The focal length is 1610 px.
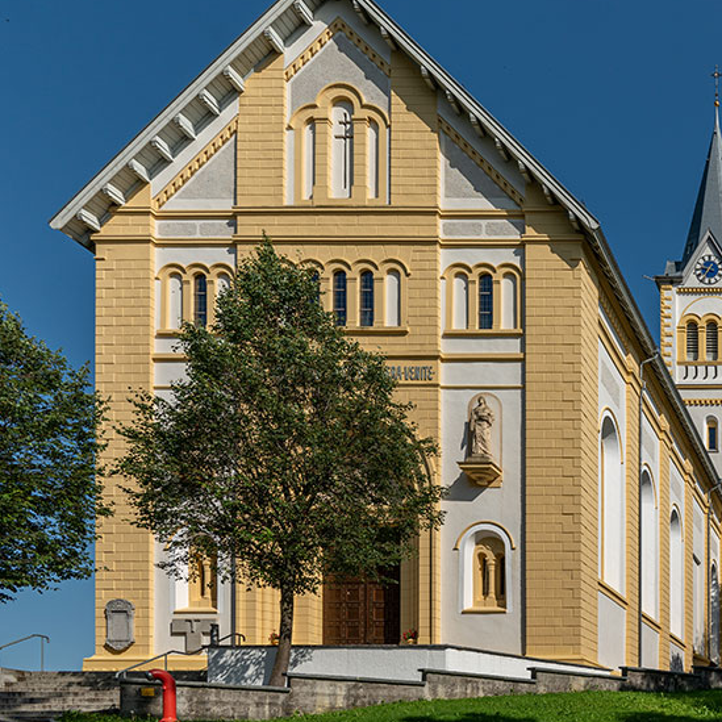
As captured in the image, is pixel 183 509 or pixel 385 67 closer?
pixel 183 509

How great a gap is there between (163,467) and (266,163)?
12069mm

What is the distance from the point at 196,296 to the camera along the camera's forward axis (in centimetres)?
4212

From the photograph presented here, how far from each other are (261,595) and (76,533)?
5250 mm

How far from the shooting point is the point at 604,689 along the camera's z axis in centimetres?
3519

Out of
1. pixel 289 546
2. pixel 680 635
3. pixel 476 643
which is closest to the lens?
pixel 289 546

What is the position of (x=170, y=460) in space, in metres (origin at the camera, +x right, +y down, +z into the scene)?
(-3.93, 2.06, 33.18)

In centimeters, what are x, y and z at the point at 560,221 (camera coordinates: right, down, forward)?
(518, -361, 4149)

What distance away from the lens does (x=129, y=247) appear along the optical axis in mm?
42192

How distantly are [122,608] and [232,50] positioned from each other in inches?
577

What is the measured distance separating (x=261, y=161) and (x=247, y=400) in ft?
36.3

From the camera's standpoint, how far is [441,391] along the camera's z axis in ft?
134

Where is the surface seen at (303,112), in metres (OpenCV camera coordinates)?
(-1.55, -6.65, 42.93)

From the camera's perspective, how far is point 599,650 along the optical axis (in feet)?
141

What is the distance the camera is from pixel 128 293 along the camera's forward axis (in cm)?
4199

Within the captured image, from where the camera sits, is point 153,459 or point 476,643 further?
point 476,643

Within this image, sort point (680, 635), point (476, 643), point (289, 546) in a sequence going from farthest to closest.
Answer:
point (680, 635) → point (476, 643) → point (289, 546)

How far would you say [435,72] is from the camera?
4184cm

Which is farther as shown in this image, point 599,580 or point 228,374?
point 599,580

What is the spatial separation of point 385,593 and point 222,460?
10324mm

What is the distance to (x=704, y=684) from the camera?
40.6 m

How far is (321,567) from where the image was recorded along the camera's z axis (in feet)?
109

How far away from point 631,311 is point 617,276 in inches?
152
